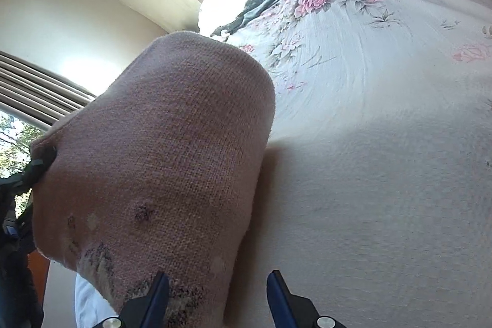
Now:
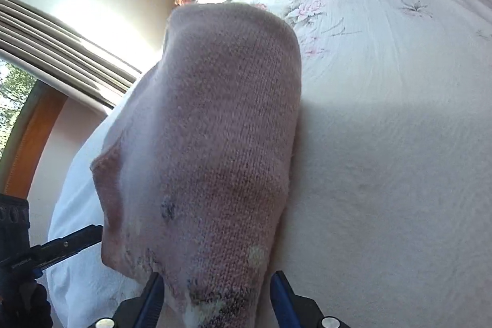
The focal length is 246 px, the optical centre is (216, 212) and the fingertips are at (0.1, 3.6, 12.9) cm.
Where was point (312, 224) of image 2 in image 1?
[276, 245]
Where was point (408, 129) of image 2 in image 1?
[359, 149]
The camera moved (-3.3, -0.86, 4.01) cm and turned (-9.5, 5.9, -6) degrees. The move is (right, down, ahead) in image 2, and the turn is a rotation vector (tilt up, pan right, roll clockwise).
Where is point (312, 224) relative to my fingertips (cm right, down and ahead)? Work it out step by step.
In image 1: (276, 245)
Lens distortion: small
With the camera's turn undone = (276, 245) rotated by (9.5, -5.9, 6) degrees = (248, 208)
Parallax in x = 248 - 312 = -64 px
Pixels from centre = 248 - 216 = 32 px
Depth = (focal length × move right - pixels from centre × move ahead) / parallax = (246 × (-3.3) - 32 × 4.01) / (-64) = (-811.8 - 128.32) / (-64) = -940.12 / (-64) = 14.7 cm
Right of the camera ≈ 6.0 cm
Down from the camera ≈ 0.7 cm
Offset = (right, down, depth) - fingertips = (6.0, 0.7, 14.7) - (0.1, 3.6, 12.9) = (5.9, -2.9, 1.8) cm
If I closed now, would that point be between the fingertips? no
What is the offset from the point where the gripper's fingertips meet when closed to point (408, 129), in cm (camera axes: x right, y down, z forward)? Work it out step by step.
In image 1: (359, 149)
Lens distortion: too large to triangulate
Depth ≈ 11.7 cm
Right of the camera ≈ 12.5 cm
Down from the camera ≈ -5.4 cm
Offset = (right, down, depth) - fingertips = (12.5, -5.4, 11.7) - (0.1, 3.6, 12.9) = (12.4, -9.0, -1.2) cm
If I closed now, would that point be between the fingertips? no
